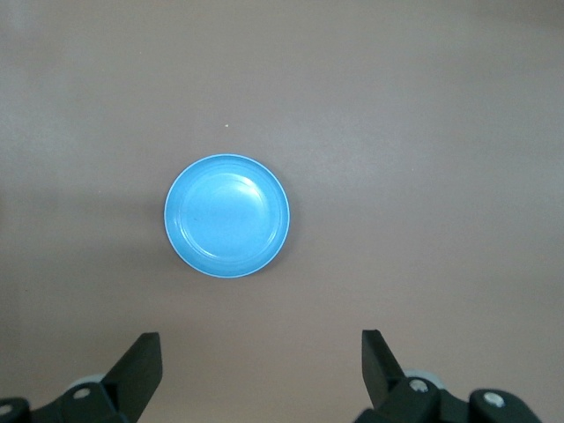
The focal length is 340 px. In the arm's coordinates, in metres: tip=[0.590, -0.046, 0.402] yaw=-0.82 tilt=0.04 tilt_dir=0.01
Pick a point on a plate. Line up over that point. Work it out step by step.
Plate: pixel (226, 206)
Spot straight below the gripper: (269, 228)
Error right in the image ~ -0.068 m
Error up in the image ~ 0.037 m
Image right, in the arm's axes = (cos(yaw), sin(yaw)) = (cos(-0.82), sin(-0.82)) = (0.682, -0.731)
Image up, in the arm's axes = (-sin(yaw), cos(yaw)) = (0.731, 0.682)
Move = error right * image right + error up * image up = -0.068 * (0.682, -0.731) + 0.037 * (0.731, 0.682) = (-0.019, 0.075) m
New position = tip + move = (0.590, -0.046) + (-0.019, 0.075) = (0.571, 0.029) m
Distance to move = sqrt((-0.019)**2 + 0.075**2) = 0.077 m
Lined up to begin with (within 0.02 m)? 0.077 >= 0.02, so no
